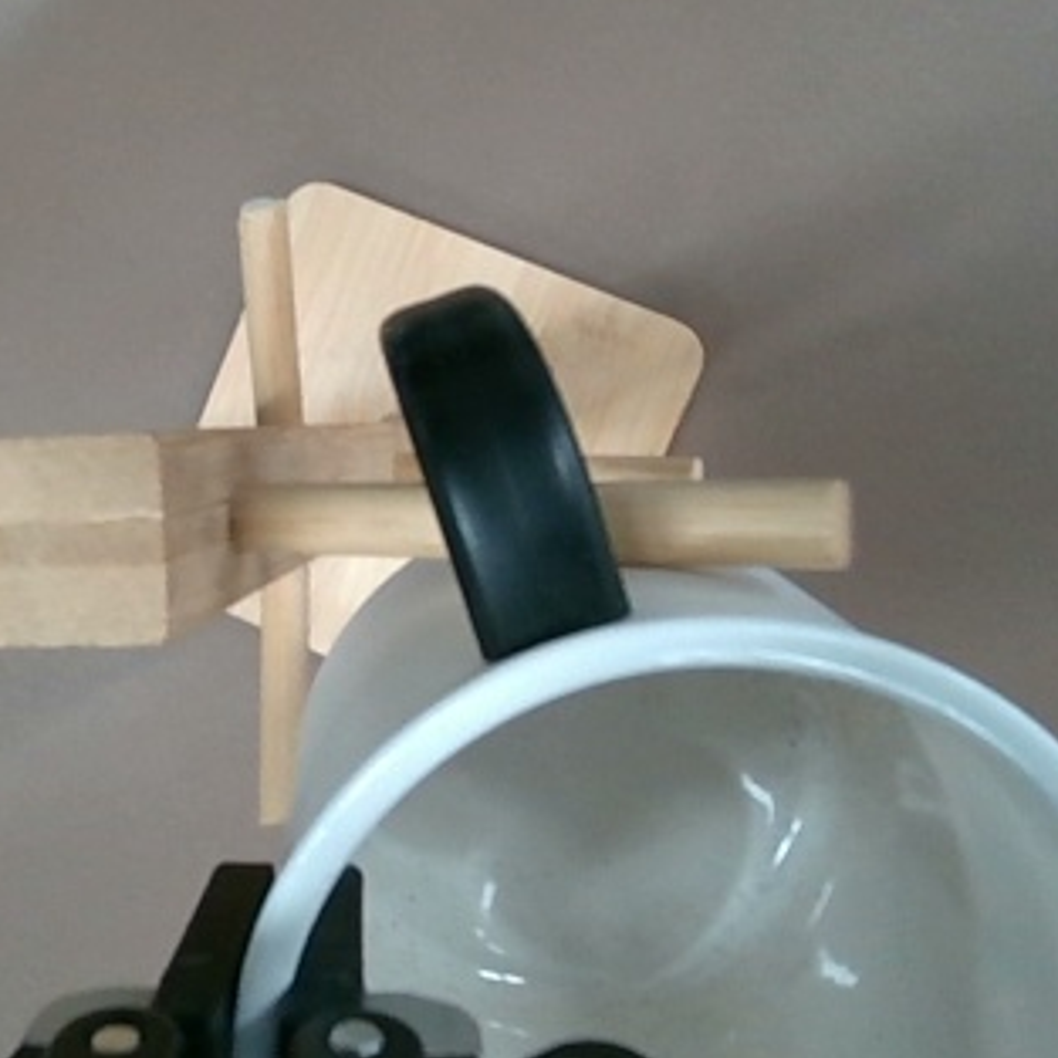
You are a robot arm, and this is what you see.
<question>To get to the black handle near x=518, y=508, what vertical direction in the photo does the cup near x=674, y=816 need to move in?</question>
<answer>up</answer>
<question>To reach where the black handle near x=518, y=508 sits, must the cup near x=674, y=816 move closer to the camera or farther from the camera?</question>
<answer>closer</answer>
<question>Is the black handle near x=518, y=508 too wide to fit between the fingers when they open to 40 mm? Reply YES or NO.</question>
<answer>NO.</answer>
